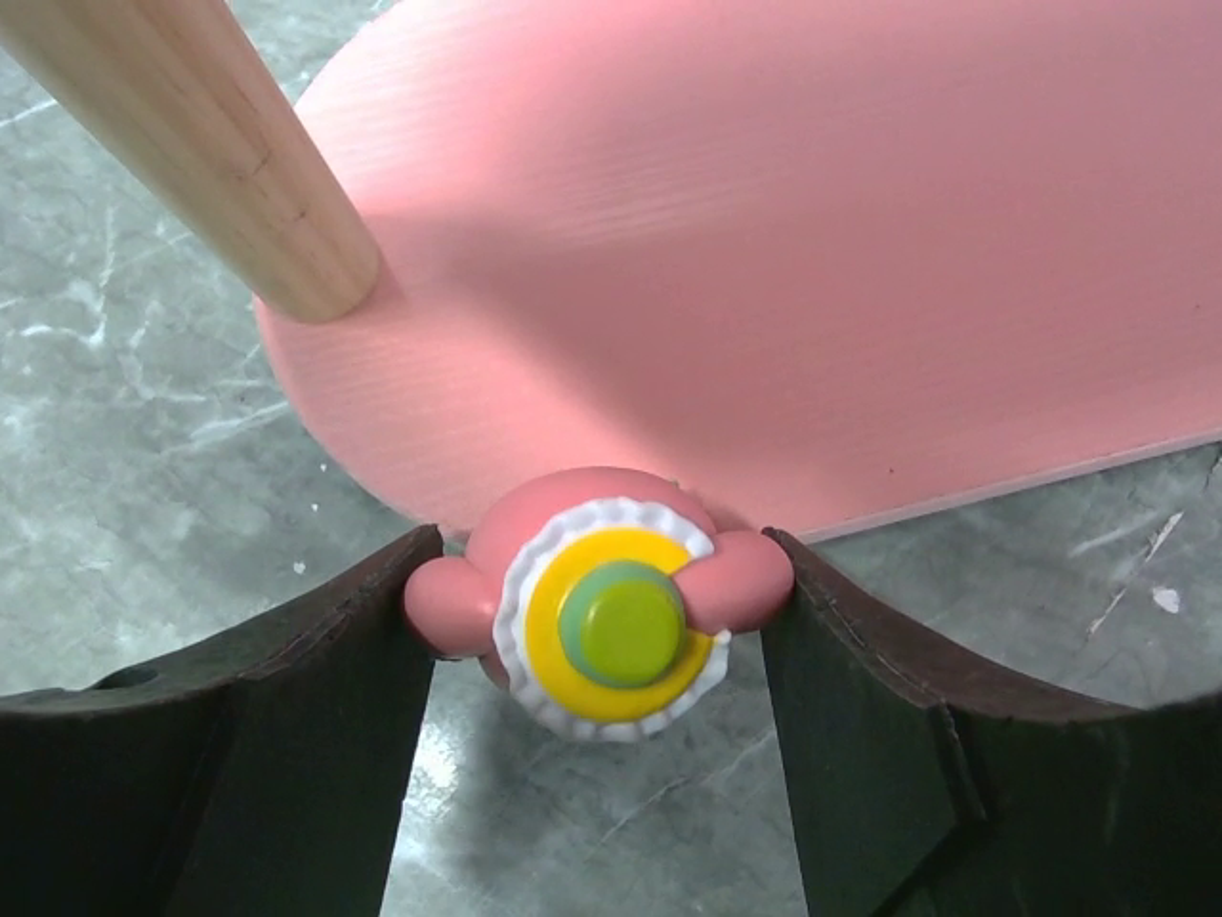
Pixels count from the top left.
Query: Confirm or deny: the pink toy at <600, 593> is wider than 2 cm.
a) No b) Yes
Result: b
